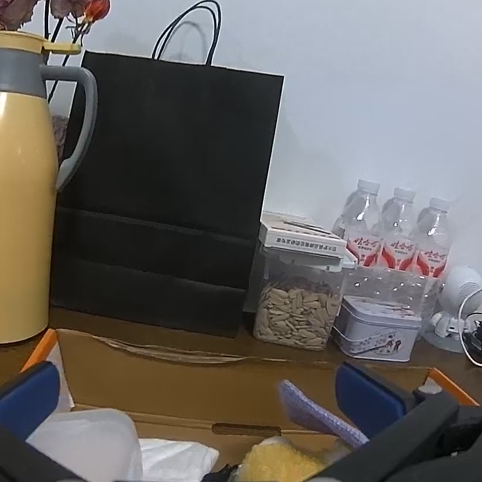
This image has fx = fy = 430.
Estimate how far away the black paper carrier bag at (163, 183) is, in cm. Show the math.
Physical span ≈ 32.4 cm
Endpoints: (142, 323), (182, 63)
Apparent span = √((182 − 142)² + (323 − 63)²) = 263 px
Distance = focal length × physical span / apparent span = 430 × 32.4 / 263 = 53.0 cm
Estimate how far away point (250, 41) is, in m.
0.571
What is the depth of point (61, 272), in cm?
52.9
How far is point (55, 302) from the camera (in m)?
0.534
